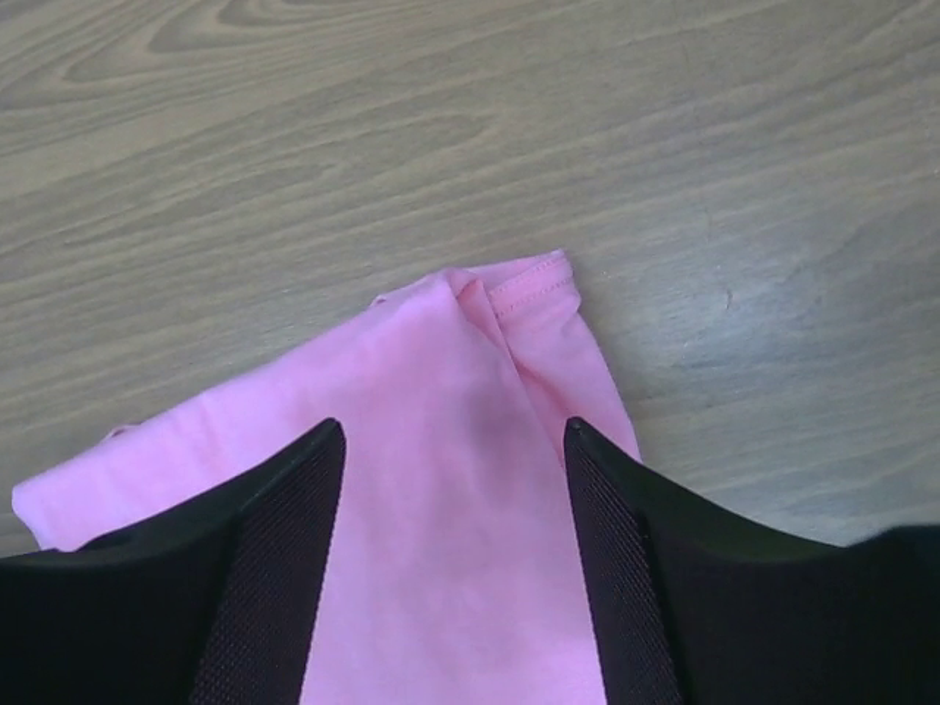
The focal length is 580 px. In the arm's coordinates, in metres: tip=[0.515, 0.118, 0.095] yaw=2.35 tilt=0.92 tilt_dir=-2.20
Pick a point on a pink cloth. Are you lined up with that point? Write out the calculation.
Pink cloth: at (456, 602)
Spot straight below the gripper: (489, 416)
Gap right in the image ≈ -0.016 m
Gap up in the image ≈ -0.072 m
Image right, in the arm's axes = (cos(yaw), sin(yaw)) = (cos(2.35), sin(2.35)) = (-0.703, 0.711)
Image up, in the arm's axes = (-sin(yaw), cos(yaw)) = (-0.711, -0.703)
Move = gap right · image right + gap up · image up = -0.016 · (-0.703, 0.711) + (-0.072) · (-0.711, -0.703) = (0.062, 0.039) m
New position = tip + move = (0.515, 0.118) + (0.062, 0.039) = (0.577, 0.157) m
Length of the move = √(0.062² + 0.039²) = 0.073 m
Lined up (within 0.02 m)? 0.073 ≥ 0.02, so no
